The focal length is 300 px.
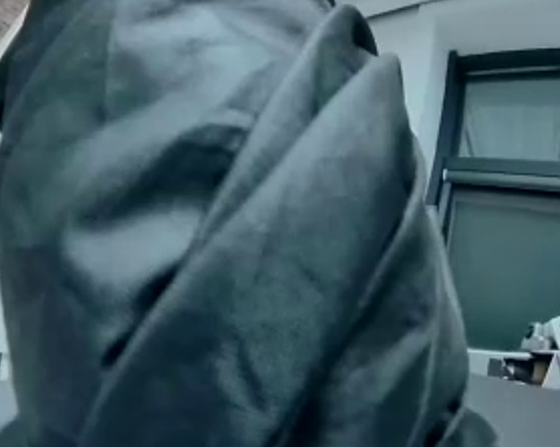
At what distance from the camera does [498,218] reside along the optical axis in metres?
1.18

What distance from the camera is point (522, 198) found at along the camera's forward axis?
3.702ft

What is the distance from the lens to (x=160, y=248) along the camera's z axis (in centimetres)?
5.5

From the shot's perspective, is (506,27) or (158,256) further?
(506,27)

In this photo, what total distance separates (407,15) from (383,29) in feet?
0.50

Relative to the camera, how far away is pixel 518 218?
1127mm

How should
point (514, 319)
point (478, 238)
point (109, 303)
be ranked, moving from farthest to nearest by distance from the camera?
1. point (478, 238)
2. point (514, 319)
3. point (109, 303)

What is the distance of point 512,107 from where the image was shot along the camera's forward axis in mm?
1319

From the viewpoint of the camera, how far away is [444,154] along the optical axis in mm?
1311

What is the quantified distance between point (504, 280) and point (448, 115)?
0.80 meters

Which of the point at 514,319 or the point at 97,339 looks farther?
the point at 514,319

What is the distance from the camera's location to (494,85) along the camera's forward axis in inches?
54.45

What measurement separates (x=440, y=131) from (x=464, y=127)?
10.75 inches

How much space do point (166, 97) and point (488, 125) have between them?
70.71 inches

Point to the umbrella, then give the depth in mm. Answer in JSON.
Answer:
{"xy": [208, 333], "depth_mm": 55}

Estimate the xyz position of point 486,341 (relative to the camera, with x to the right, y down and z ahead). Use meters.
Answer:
(0.855, 0.491, 1.116)

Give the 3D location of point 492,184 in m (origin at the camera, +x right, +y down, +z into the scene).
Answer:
(0.902, -0.154, 1.164)

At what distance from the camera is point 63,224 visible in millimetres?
53
